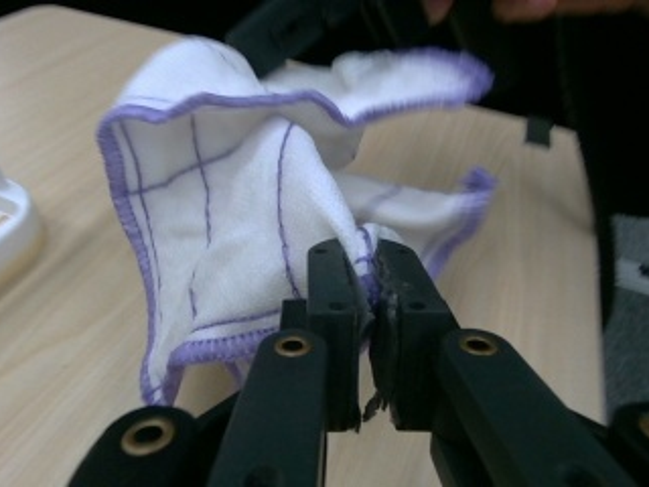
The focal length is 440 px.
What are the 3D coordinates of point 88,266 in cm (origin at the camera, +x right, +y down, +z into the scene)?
(-13.1, 1.3, 24.3)

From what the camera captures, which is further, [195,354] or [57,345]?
[57,345]

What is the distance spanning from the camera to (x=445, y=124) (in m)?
0.373

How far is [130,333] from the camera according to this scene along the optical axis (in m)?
0.216

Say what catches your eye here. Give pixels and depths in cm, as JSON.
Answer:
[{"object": "cloth", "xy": [228, 191], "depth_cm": 15.0}]

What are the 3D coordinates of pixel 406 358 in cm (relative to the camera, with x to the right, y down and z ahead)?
(1.4, 2.0, 7.7)

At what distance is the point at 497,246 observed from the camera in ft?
0.907

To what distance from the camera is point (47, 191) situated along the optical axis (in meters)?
0.283

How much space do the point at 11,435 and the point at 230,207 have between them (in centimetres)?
13.8

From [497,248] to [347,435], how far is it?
0.153m

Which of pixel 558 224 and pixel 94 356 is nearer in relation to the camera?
pixel 94 356

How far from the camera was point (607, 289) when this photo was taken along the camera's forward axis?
0.872 ft

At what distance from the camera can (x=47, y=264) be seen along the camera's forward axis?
0.242 metres

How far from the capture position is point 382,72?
7.54 inches

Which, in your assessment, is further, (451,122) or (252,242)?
(451,122)

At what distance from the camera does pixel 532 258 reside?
0.271 m

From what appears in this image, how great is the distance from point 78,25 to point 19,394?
0.428 m

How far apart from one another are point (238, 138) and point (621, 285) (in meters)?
1.208
